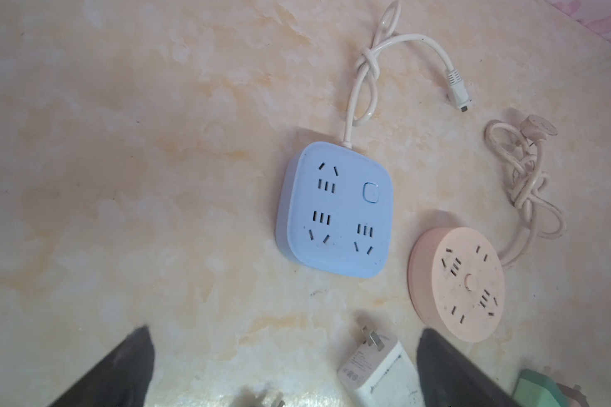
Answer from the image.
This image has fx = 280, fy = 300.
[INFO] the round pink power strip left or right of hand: right
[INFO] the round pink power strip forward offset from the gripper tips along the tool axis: 13 cm
